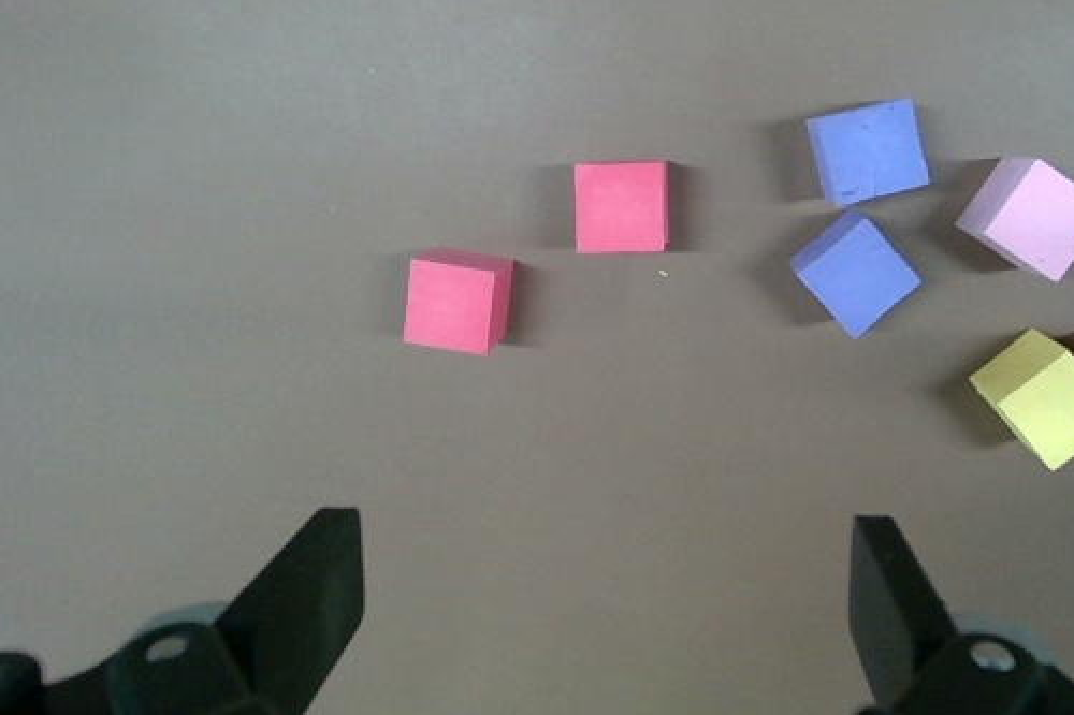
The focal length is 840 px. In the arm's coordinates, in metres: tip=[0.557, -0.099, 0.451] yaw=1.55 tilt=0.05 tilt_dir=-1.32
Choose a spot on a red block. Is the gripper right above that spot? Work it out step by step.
Red block: pixel (621, 194)
Where the gripper would land: (674, 266)
Error right in the image: about -0.032 m
Error up in the image: about 0.057 m
Image right, in the arm's axes = (cos(yaw), sin(yaw)) = (cos(1.55), sin(1.55)) = (0.021, 1.000)
Image up, in the arm's axes = (-sin(yaw), cos(yaw)) = (-1.000, 0.021)
Move = error right * image right + error up * image up = -0.032 * (0.021, 1.000) + 0.057 * (-1.000, 0.021) = (-0.058, -0.031) m
Goal = tip + move = (0.557, -0.099) + (-0.058, -0.031) = (0.499, -0.130) m
Distance to move = sqrt((-0.058)^2 + (-0.031)^2) = 0.066 m
Lined up (within 0.02 m)? 0.066 >= 0.02, so no
